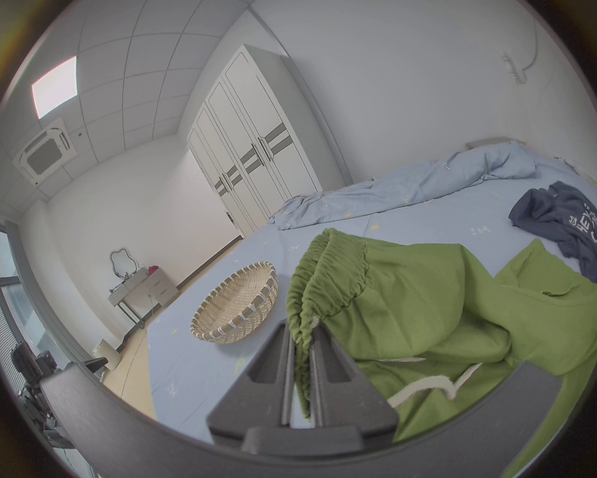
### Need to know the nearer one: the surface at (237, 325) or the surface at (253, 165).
the surface at (237, 325)

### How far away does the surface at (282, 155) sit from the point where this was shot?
1.27 m

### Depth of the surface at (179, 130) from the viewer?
2.45 m

